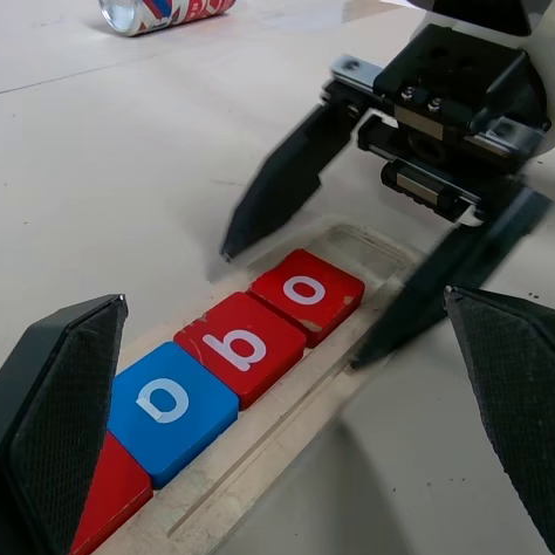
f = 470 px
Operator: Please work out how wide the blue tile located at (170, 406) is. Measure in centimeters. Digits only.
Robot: 3.0
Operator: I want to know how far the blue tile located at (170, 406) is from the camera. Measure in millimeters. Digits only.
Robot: 123
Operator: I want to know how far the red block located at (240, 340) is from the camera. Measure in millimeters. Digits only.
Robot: 142
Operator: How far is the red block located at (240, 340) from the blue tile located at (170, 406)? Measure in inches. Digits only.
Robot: 1.2
